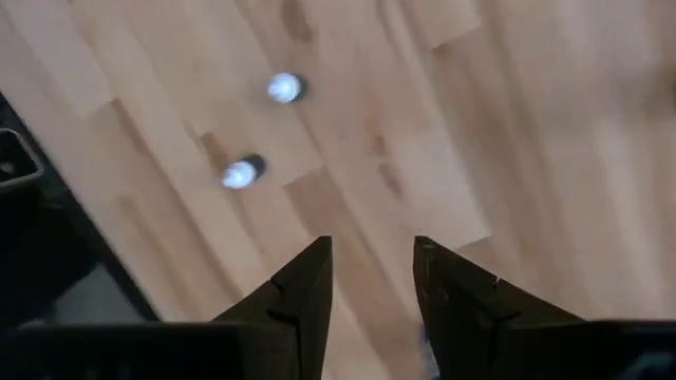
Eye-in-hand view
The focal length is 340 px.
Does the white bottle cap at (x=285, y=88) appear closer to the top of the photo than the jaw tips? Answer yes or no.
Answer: Yes.
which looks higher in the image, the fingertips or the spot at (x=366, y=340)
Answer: The fingertips are higher in the image.
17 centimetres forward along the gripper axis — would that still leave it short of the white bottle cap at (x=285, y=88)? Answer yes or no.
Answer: no
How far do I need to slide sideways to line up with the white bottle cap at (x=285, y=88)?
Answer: About 4.5 centimetres to the left.
